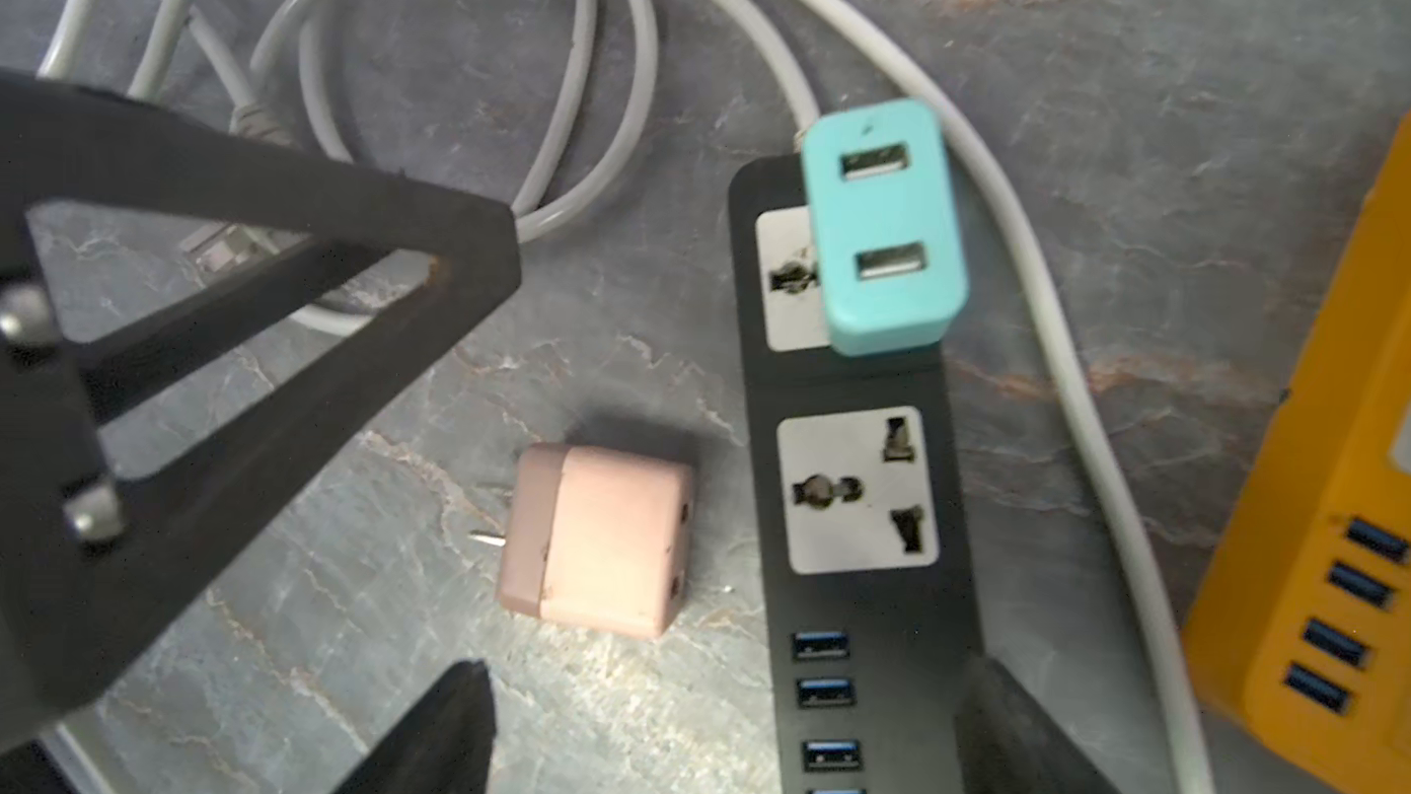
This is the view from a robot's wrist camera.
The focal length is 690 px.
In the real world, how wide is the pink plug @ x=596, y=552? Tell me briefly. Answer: It's about 4.8 cm across.
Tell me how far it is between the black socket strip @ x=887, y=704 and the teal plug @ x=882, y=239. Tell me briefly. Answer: About 10.0 cm.
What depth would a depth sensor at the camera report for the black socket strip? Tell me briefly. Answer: It's roughly 15.5 cm from the lens.
